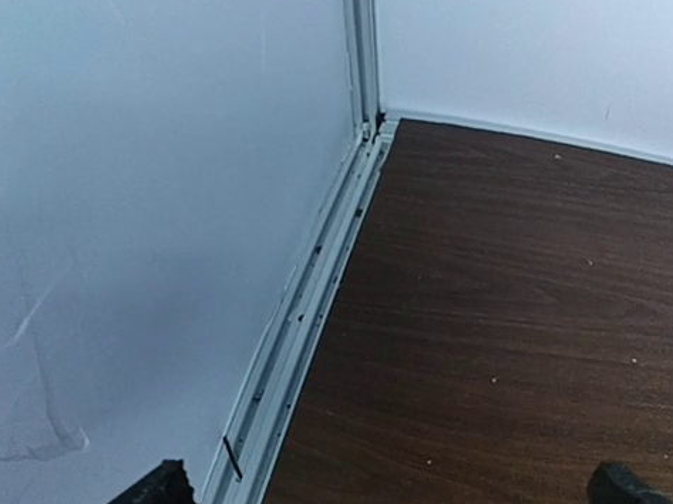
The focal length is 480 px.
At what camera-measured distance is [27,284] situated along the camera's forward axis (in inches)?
7.44

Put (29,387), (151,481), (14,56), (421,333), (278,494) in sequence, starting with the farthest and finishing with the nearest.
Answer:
(421,333)
(278,494)
(29,387)
(14,56)
(151,481)

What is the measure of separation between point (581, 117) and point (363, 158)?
0.930 feet

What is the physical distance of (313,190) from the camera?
50.8 centimetres

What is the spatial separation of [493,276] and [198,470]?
0.308 m

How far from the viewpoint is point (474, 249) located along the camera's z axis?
0.448 m

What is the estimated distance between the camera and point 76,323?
222mm

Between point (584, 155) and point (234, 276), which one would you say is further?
point (584, 155)

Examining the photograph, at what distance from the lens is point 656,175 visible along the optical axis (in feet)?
1.590

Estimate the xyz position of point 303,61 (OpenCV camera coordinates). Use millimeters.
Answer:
(-34, -181, 433)

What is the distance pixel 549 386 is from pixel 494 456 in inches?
3.01

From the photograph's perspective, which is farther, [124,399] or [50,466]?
[124,399]

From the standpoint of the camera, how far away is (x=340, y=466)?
1.098ft

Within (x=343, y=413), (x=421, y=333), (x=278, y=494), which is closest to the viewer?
(x=278, y=494)

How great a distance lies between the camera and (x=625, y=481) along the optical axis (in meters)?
0.073

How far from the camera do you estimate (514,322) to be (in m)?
0.393

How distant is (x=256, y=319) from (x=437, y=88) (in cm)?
36.9

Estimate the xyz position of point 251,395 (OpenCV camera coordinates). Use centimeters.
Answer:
(-7.5, 12.2, 39.6)

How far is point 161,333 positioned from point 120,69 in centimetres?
16.4

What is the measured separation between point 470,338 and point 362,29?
1.231 feet

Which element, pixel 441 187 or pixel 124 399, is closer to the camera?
pixel 124 399

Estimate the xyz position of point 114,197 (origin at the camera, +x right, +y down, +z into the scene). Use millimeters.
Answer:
(-119, -29, 238)

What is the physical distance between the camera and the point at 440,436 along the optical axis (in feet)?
1.115
